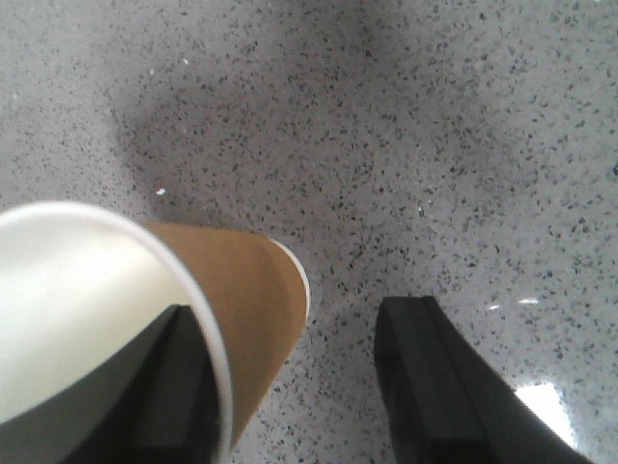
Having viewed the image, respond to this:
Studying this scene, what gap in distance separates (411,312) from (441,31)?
0.525ft

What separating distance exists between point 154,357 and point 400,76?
17.8cm

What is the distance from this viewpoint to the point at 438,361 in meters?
0.085

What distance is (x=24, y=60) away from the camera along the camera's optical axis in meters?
0.288

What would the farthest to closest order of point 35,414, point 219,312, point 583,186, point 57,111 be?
point 57,111 → point 583,186 → point 219,312 → point 35,414

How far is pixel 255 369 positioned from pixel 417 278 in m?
0.128

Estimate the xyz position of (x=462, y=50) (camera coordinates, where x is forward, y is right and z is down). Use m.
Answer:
(0.213, 0.073, -0.072)

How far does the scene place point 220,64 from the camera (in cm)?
24.8

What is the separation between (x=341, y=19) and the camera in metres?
0.229

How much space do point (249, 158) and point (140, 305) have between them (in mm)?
106

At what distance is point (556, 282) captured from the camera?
203 millimetres

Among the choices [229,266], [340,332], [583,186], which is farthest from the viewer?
[340,332]

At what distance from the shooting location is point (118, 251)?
14.9cm

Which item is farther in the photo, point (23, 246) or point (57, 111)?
point (57, 111)

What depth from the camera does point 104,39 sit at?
27.0 cm

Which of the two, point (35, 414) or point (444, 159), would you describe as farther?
point (444, 159)

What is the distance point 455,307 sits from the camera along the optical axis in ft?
0.705

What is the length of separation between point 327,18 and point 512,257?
0.458 ft

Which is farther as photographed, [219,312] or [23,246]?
[23,246]

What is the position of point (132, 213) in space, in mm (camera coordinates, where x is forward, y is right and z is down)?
(264, -91, 0)

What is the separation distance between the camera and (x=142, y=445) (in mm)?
66

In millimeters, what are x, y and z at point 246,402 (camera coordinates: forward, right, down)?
(103, -11, 40)
